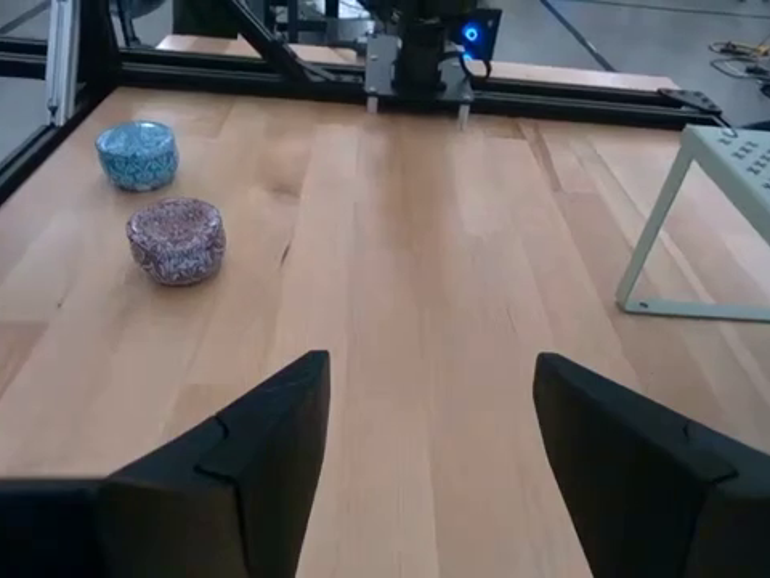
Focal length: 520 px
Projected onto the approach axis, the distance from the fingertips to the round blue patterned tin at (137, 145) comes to 34 centimetres.
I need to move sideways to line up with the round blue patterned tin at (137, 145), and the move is 22 centimetres to the left.
